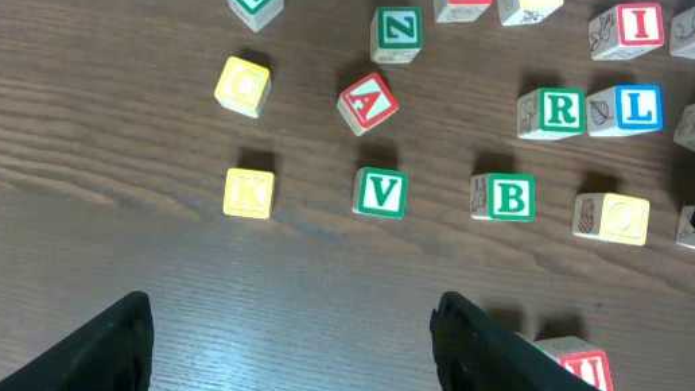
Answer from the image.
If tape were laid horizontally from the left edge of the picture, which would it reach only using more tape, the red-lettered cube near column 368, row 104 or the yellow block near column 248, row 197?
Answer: the red-lettered cube
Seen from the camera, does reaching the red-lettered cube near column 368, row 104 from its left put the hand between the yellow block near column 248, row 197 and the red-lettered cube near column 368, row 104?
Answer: yes
